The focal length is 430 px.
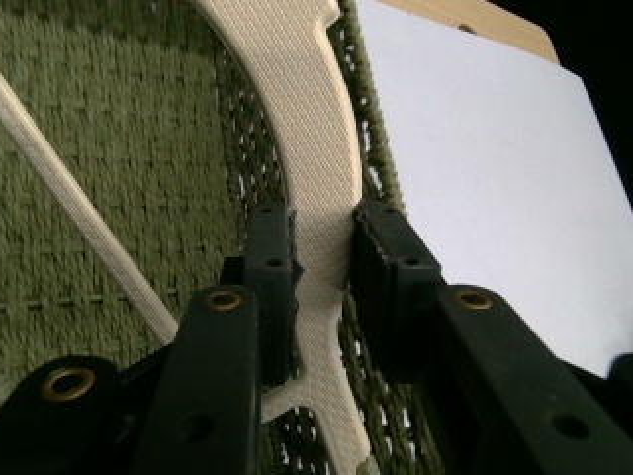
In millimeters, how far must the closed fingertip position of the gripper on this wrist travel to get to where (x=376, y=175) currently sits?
63

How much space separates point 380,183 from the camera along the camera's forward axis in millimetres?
162

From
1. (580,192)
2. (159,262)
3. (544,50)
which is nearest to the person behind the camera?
(159,262)

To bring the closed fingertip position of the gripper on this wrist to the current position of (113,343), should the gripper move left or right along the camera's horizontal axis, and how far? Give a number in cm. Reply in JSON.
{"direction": "left", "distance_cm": 9.2}

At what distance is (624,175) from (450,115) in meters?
0.598

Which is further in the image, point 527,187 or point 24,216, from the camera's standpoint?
point 527,187

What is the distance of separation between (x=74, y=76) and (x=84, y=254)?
0.095 meters

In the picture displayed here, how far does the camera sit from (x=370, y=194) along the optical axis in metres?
0.166

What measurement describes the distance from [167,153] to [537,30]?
657 millimetres

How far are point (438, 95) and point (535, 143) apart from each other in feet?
0.563

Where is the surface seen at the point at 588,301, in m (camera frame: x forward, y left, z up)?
(0.483, -0.297, -0.071)

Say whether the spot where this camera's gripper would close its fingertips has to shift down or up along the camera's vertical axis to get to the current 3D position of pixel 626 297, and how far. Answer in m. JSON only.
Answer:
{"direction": "down", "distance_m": 0.079}

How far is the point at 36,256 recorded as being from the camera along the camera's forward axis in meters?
0.183

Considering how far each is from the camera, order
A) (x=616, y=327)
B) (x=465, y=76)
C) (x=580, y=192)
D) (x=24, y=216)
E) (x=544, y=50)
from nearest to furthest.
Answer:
(x=24, y=216)
(x=465, y=76)
(x=616, y=327)
(x=580, y=192)
(x=544, y=50)

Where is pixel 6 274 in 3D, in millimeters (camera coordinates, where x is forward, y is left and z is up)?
(175, 132, -16)

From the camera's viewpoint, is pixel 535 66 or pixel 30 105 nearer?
pixel 30 105

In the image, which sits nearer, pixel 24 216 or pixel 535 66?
pixel 24 216

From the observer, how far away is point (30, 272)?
0.592ft

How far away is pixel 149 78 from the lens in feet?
0.783

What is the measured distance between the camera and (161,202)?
223 mm

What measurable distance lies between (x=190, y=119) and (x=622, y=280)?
0.562 m

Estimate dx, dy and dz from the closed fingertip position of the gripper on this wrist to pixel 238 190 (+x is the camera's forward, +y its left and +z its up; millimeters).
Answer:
(140, 45, 22)

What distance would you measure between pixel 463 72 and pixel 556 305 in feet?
0.848

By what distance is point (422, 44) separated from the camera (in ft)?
1.402

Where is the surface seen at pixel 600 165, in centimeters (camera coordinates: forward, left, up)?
(62.0, -39.8, 10.2)

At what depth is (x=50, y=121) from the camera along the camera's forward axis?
0.202 metres

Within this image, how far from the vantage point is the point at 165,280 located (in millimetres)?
213
